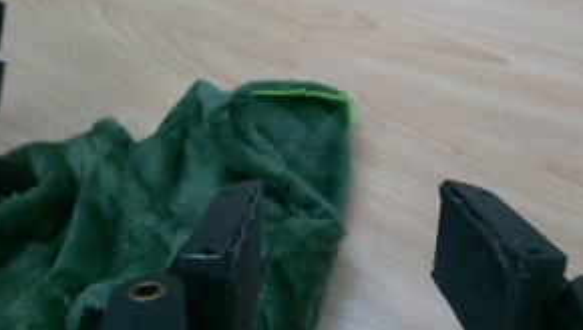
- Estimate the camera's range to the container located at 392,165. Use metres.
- I don't see any container in this image.
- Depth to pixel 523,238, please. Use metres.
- The camera is 0.072 m from pixel 523,238.
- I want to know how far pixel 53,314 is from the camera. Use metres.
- I'd estimate 0.144 m.
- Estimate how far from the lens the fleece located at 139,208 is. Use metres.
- Estimated at 0.177 m.
